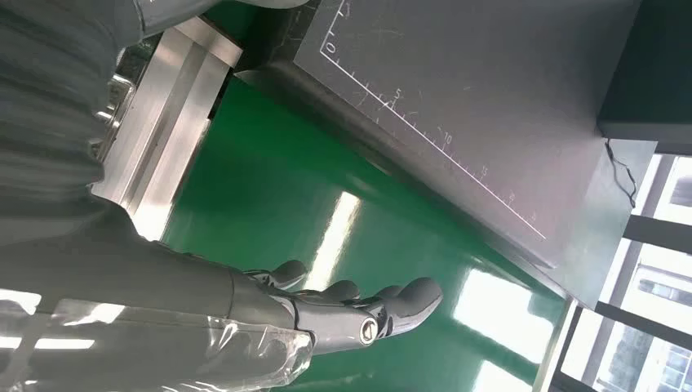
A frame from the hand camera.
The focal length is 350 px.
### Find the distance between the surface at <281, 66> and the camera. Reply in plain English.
Relative to the camera, the surface at <281, 66> sits at a depth of 15cm.

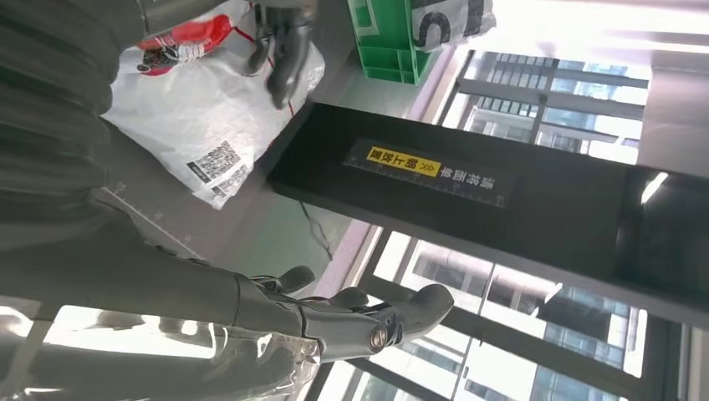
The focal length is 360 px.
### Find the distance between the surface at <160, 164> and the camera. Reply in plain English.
Relative to the camera, the surface at <160, 164> sits at a depth of 34cm.

